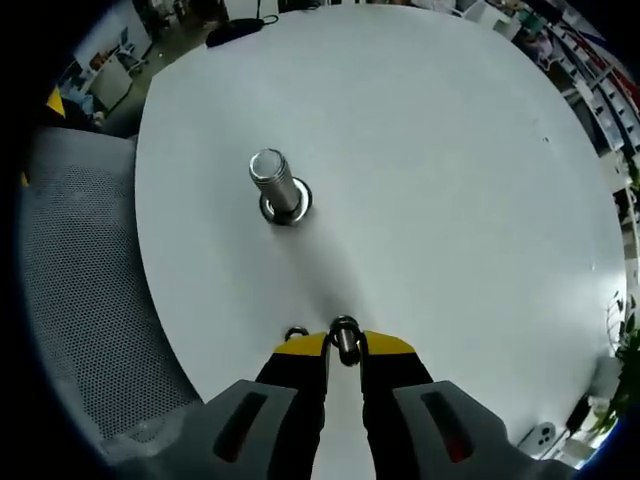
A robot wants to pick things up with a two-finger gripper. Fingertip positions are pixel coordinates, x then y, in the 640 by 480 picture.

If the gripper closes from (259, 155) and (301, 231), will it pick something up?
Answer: Yes

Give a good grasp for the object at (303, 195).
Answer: [[243, 212], [320, 173]]

